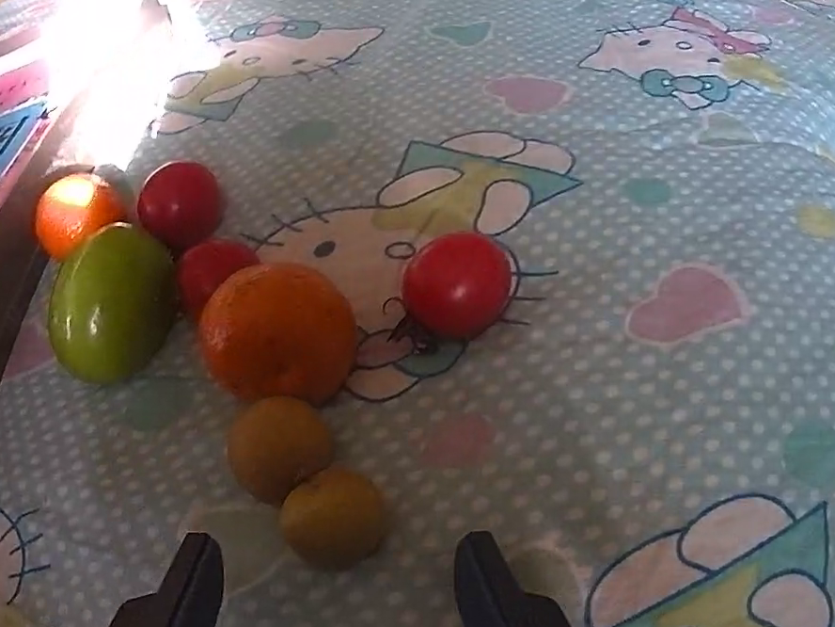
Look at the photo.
**Identify which is larger in the physical world, the red tomato located at (457,284) or the small brownish-green fruit located at (332,517).**
the red tomato

**Would a person carrying the small brownish-green fruit located at (332,517) over to the green mango located at (111,302) have to move it toward the right or the left side of the photo?**
left

**For the green mango located at (111,302) to end up at the red tomato located at (457,284), does it shift right or left?**
right

**In the picture, does the path from the small brownish-green fruit located at (332,517) to the green mango located at (111,302) go down or up?**
up

